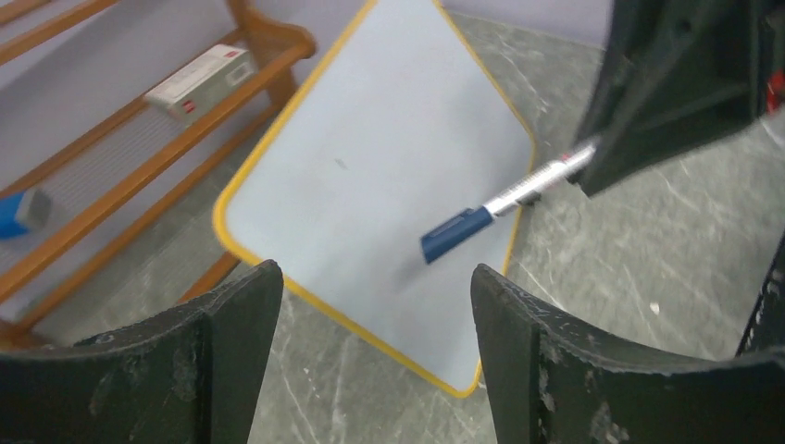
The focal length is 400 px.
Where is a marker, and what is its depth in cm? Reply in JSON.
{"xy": [469, 221], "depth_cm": 20.7}
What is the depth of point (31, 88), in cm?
45.4
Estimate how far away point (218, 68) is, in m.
0.459
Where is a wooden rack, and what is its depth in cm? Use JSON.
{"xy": [279, 42], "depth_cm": 54.4}
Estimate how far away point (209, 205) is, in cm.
59.6
